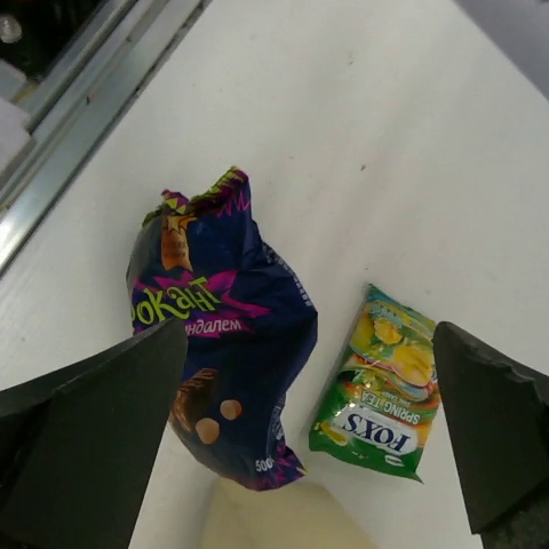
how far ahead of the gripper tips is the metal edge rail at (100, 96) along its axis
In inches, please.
10.8

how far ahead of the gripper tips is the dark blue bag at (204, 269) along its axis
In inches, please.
3.7

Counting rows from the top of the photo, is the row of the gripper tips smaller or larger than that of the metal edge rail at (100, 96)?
larger

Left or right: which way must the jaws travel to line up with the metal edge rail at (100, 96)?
left

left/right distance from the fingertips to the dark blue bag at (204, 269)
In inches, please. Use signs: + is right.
-2.7

